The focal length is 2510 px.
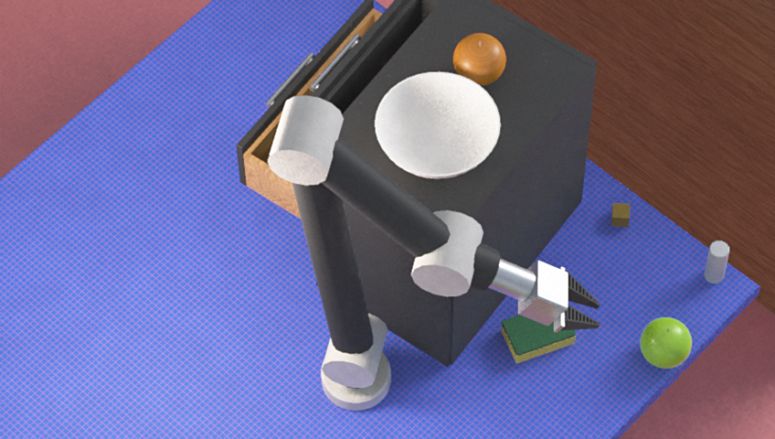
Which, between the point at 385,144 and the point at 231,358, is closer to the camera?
the point at 385,144

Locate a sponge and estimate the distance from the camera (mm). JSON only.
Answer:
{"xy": [533, 337], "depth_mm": 4113}

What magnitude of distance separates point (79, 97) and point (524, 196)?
157.9 centimetres

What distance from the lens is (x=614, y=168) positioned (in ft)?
16.634

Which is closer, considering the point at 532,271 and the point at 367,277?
the point at 532,271

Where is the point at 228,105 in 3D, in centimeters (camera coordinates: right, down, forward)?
(-27.9, -19.9, 439.6)

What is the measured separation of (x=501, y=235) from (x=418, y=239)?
1.349 feet

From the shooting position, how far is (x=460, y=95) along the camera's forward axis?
387.5 cm

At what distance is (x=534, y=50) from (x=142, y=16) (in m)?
1.627

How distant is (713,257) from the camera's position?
162.73 inches

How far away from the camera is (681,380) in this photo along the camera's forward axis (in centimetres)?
492.0

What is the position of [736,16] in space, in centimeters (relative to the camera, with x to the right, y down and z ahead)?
(60.8, -35.3, 438.5)

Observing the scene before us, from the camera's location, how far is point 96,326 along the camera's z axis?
416.7cm

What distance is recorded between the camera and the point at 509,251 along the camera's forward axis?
406.9 centimetres

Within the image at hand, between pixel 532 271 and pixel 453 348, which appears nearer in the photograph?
pixel 532 271

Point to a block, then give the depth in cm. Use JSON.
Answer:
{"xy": [621, 215], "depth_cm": 423.8}

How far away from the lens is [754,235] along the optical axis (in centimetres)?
484.5

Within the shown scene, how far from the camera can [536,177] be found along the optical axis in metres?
3.979

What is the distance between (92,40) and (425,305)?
1606mm
